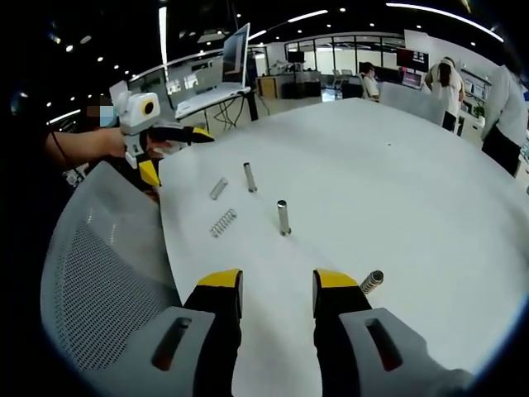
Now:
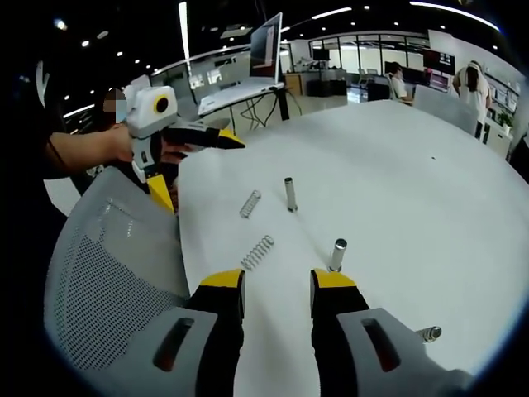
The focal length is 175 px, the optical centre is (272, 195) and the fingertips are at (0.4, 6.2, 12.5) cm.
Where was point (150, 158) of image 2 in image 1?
[140, 149]
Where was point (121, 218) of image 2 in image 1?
[111, 211]
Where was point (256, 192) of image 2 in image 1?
[224, 179]
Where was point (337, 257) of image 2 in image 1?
[283, 218]
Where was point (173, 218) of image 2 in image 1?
[155, 207]
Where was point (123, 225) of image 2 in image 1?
[113, 217]
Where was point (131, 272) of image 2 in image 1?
[122, 264]
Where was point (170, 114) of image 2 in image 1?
[154, 116]
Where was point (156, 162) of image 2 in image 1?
[145, 152]
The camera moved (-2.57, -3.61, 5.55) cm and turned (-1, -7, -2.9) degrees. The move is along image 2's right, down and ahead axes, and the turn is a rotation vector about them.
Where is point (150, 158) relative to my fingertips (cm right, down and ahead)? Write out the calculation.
Match in image 1: (140, 149)
Lens distortion: too large to triangulate
Depth by eye ≈ 19.0 cm
Right of the camera ≈ -16.4 cm
Down from the camera ≈ -5.0 cm
From the fingertips = (right, down, depth) - fingertips = (-16.4, -5.0, 19.0) - (0.4, 6.2, 12.5) = (-16.8, -11.2, 6.5) cm
Between the fingers? no
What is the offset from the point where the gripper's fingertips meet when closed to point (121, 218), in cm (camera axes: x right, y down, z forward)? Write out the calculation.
Match in image 1: (111, 211)
Lens distortion: too large to triangulate
Depth by eye ≈ 18.9 cm
Right of the camera ≈ -22.5 cm
Down from the camera ≈ 3.4 cm
From the fingertips = (right, down, depth) - fingertips = (-22.5, 3.4, 18.9) - (0.4, 6.2, 12.5) = (-22.9, -2.8, 6.4) cm
Between the fingers? no
